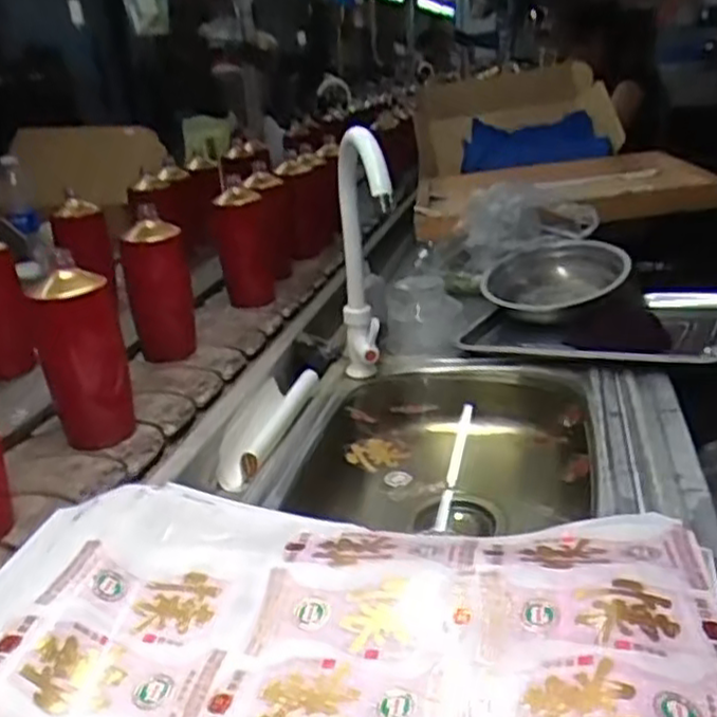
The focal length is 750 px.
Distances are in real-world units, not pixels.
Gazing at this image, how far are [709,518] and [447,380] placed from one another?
422 mm

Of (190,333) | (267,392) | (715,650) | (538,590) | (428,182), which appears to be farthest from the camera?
(428,182)

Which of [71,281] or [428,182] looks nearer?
[71,281]

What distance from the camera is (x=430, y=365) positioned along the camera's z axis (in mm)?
996

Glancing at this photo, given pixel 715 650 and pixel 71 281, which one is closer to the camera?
pixel 715 650

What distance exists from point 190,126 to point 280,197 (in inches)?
36.74

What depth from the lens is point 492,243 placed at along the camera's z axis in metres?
1.196

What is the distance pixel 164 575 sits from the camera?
59.5 centimetres

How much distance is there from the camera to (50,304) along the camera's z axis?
0.754 m

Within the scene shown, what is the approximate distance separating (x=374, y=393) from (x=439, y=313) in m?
0.148

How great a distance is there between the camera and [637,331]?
1.014 m

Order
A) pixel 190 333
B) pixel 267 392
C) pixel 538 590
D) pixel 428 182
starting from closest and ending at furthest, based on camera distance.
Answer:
pixel 538 590
pixel 267 392
pixel 190 333
pixel 428 182

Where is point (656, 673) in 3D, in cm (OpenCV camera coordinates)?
(17.8, 18.8, 44.8)

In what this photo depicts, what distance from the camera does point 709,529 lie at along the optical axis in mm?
601

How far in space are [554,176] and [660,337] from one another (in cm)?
69.4

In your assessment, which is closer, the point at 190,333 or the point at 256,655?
the point at 256,655

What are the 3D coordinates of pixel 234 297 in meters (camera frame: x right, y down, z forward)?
(-0.208, -0.102, 1.259)

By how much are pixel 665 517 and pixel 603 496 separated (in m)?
0.067

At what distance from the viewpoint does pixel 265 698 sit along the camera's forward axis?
1.601 ft

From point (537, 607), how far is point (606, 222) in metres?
0.947

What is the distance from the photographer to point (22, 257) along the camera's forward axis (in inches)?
61.45

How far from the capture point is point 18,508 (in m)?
0.721

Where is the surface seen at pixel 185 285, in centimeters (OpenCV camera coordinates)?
(-23.6, -10.0, 102.5)
